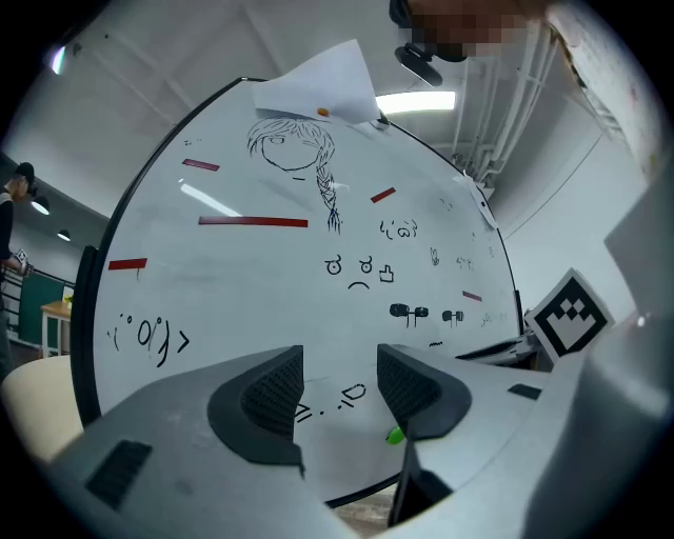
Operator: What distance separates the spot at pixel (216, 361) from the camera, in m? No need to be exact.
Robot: Approx. 0.11 metres.
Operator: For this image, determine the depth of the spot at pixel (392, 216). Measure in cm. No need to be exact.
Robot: Approx. 26 centimetres.
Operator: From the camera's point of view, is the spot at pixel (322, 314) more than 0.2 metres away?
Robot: No.
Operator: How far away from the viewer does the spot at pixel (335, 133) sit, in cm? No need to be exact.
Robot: Approx. 28 centimetres.
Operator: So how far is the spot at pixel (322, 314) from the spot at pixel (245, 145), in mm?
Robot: Approx. 272 millimetres.
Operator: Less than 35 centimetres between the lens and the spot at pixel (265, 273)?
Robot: Yes.
